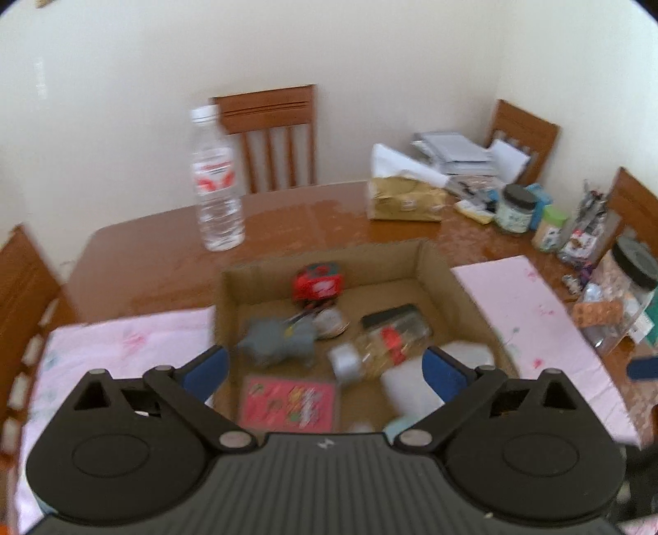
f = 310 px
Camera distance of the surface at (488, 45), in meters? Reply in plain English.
The surface at (488, 45) has a depth from the camera of 0.968 m.

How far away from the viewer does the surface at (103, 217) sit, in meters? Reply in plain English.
Along the camera's viewing axis, the surface at (103, 217) is 1.104 m out.

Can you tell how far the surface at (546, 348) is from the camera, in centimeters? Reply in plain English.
Measured from the camera, the surface at (546, 348) is 30.9 cm away.

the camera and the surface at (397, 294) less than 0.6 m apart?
yes

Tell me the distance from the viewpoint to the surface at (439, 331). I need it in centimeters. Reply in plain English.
The surface at (439, 331) lies at roughly 32.6 cm from the camera.

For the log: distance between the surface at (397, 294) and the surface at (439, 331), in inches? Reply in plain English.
Measured point to point, the surface at (397, 294) and the surface at (439, 331) are 2.9 in apart.

